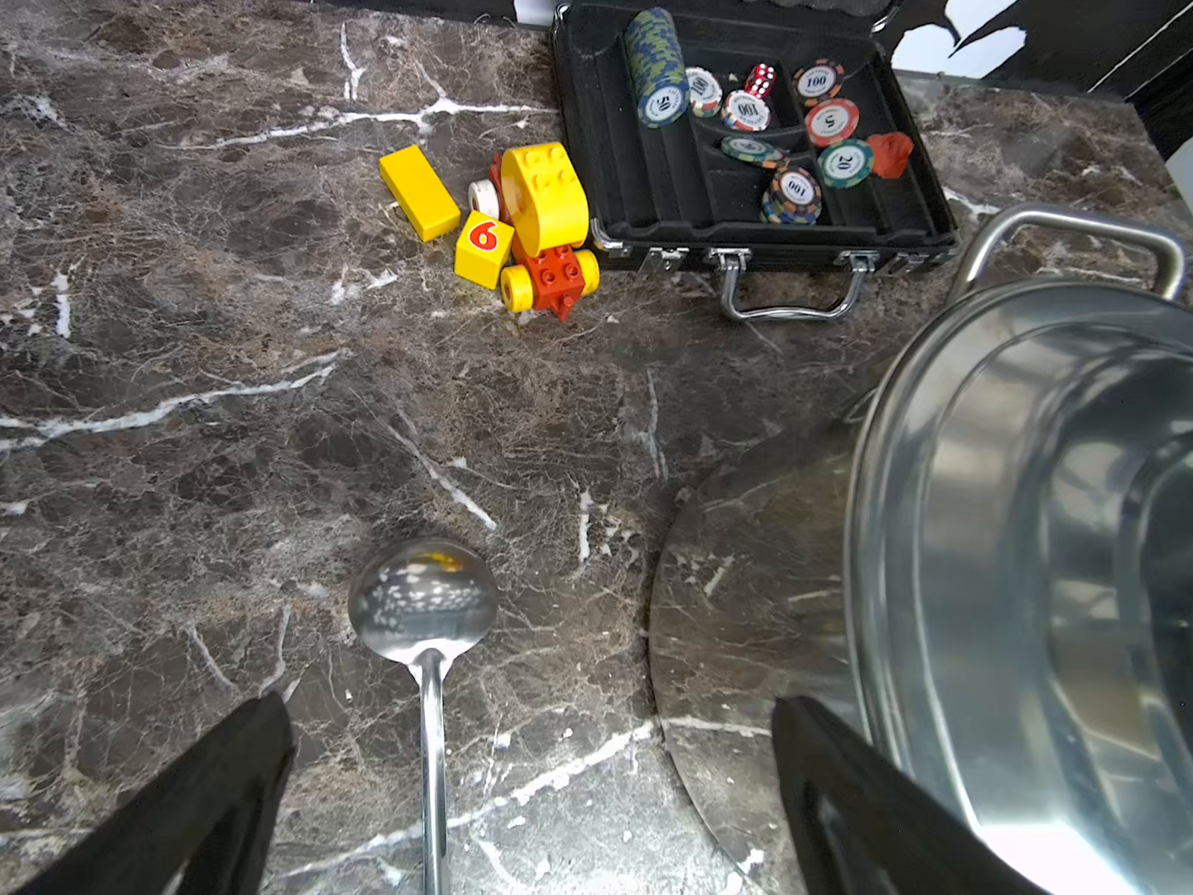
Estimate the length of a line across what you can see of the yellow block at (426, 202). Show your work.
Actual span ≈ 6.3 cm
Edge pixels: (395, 153), (445, 233)
Span in pixels = √((445 − 395)² + (233 − 153)²) = 94 px
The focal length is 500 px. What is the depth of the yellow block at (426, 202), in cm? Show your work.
Depth = focal length × actual span ÷ span in pixels = 500 × 6.3 ÷ 94 = 33.5 cm
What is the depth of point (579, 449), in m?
0.314
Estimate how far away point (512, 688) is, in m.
0.267
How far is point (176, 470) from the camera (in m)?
0.269
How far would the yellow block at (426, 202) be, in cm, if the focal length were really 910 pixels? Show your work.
Depth = focal length × actual span ÷ span in pixels = 910 × 6.3 ÷ 94 = 61.0 cm
